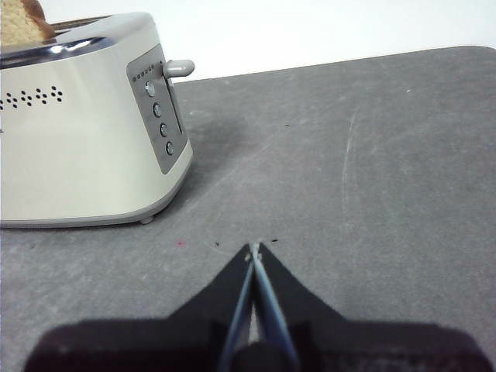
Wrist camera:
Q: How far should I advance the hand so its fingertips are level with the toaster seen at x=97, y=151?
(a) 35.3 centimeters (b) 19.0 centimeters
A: b
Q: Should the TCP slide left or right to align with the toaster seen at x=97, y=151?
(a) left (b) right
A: a
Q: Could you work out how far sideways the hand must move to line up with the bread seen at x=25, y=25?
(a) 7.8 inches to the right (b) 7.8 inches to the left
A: b
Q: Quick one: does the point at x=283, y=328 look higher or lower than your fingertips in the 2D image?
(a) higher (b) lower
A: b
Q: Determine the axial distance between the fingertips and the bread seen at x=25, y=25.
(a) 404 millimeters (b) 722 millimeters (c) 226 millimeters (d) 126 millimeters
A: c
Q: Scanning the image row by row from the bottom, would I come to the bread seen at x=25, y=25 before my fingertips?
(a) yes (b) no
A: b
